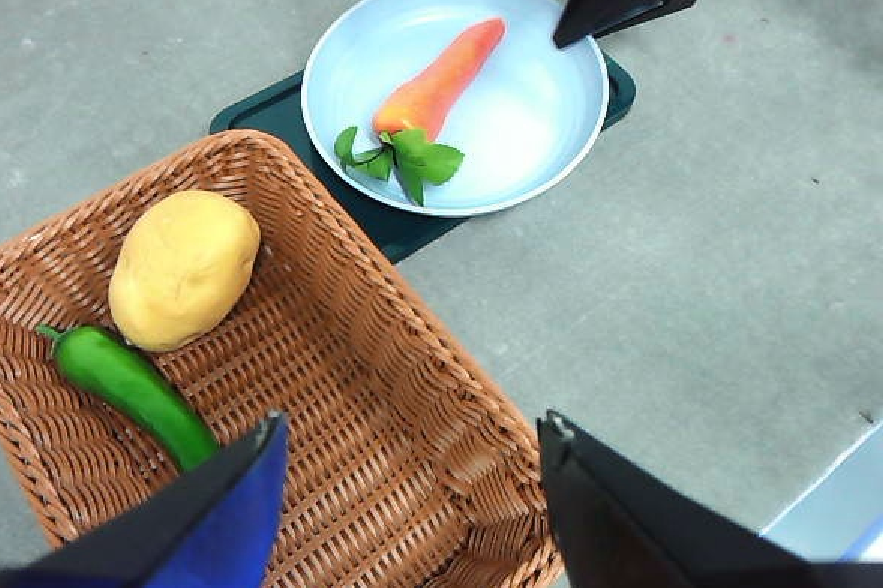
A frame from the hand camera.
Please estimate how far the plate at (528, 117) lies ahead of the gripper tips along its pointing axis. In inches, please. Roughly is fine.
Projected onto the approach axis, the distance from the fingertips to the plate at (528, 117) comes to 15 inches.

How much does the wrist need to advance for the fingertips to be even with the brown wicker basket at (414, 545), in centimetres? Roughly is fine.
The approach-axis offset between the TCP and the brown wicker basket at (414, 545) is 16 centimetres.

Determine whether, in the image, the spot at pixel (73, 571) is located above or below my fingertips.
In the image, the spot at pixel (73, 571) is below the fingertips.

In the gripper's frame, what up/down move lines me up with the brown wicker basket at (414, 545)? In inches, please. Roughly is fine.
The up/down move of the end effector in its own frame that lines it up with the brown wicker basket at (414, 545) is 6 inches down.

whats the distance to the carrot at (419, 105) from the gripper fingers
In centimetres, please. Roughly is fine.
Measured from the fingertips, the carrot at (419, 105) is 33 centimetres away.

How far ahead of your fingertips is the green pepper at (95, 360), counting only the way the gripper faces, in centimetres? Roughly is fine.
The along-axis distance from the fingertips to the green pepper at (95, 360) works out to 20 centimetres.

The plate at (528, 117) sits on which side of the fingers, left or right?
Aligning the TCP with the plate at (528, 117) requires a shift to the right.

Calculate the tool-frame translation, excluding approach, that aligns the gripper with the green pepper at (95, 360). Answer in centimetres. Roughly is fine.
Aligning the claw with the green pepper at (95, 360) in the gripper's own frame takes 16 centimetres to the left and 8 centimetres down.

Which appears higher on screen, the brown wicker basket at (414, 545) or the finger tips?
In the image, the finger tips appear higher than the brown wicker basket at (414, 545).

